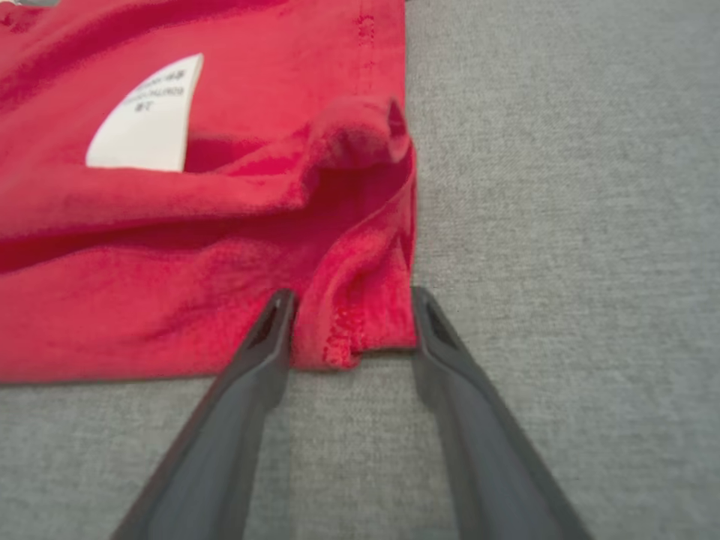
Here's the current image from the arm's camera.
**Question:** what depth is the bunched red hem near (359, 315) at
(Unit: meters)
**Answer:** 0.093 m

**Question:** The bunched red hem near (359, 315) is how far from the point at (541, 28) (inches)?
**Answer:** 6.0 in

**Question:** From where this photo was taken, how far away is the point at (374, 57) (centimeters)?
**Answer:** 13.7 cm

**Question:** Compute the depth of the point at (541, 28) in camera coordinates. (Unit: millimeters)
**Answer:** 158 mm

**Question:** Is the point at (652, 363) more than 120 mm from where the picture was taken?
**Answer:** no

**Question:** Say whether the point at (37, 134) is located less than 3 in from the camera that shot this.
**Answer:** no

